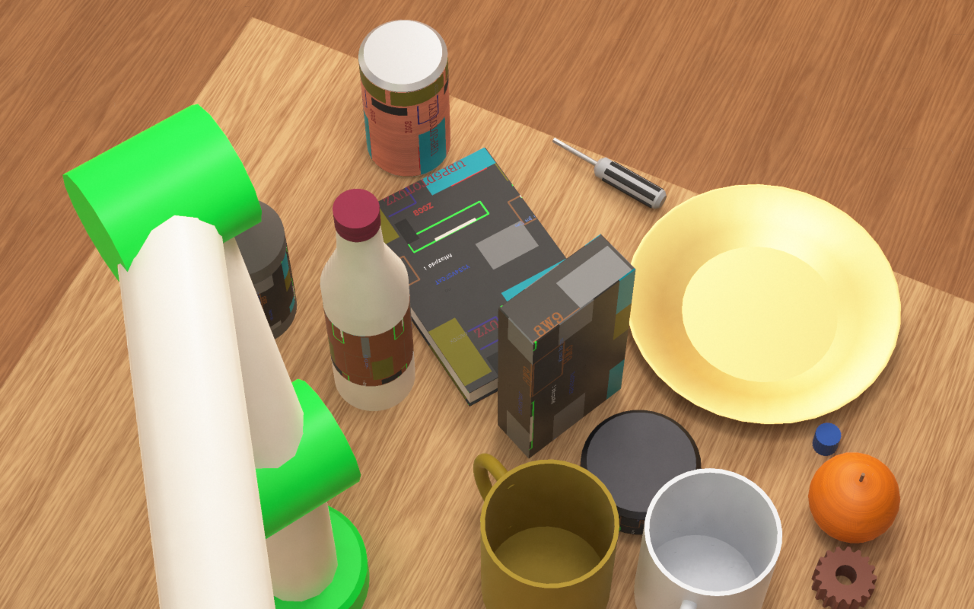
Of the box @ column 563, row 345 and the screwdriver @ column 622, row 179, which is a longer way from the camera?
=> That's the screwdriver.
Who is nearer to the camera, the cap @ column 826, row 439 or pixel column 690, row 180?
=> The cap @ column 826, row 439, it seems.
Let me check the distance from the cap @ column 826, row 439 to the box @ column 563, row 345.
=> Just about 0.2 m.
Camera-wise, pixel column 377, row 365 or pixel column 896, row 39, which is closer?
=> Pixel column 377, row 365 sits closer.
Work out how far the can @ column 638, row 460 is from the camera's viewpoint.
=> Looks like 1.4 m.
Measure the straight-line distance from the screwdriver @ column 622, row 179 to pixel column 283, row 607.
=> I get 0.4 m.
pixel column 874, row 486 further than 2.1 m from cam
(yes/no)
=> no
How far are the can @ column 638, row 460 and pixel column 377, row 365 from each other?
=> That's roughly 0.2 m.
